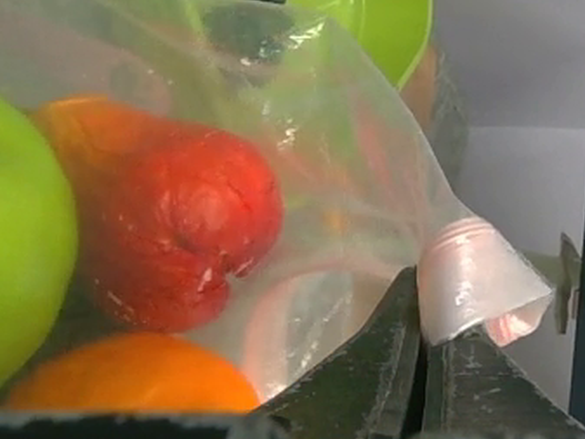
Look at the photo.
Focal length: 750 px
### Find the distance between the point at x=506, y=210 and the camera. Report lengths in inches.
I'd say 40.7 inches.

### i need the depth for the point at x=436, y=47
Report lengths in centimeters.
94.2 centimeters from the camera.

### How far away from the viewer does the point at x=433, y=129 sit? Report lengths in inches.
Looks like 37.7 inches.

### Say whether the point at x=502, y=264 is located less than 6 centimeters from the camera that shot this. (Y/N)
N

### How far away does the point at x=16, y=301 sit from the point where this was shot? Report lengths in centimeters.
I'd say 20.1 centimeters.

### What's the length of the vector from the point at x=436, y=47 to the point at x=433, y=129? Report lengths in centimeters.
That's roughly 10.5 centimeters.

